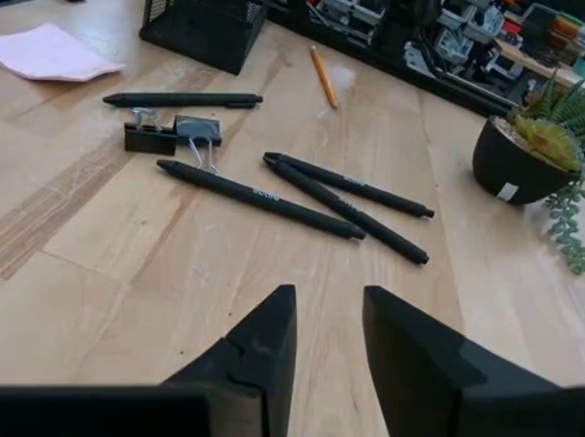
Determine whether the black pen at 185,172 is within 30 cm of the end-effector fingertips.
yes
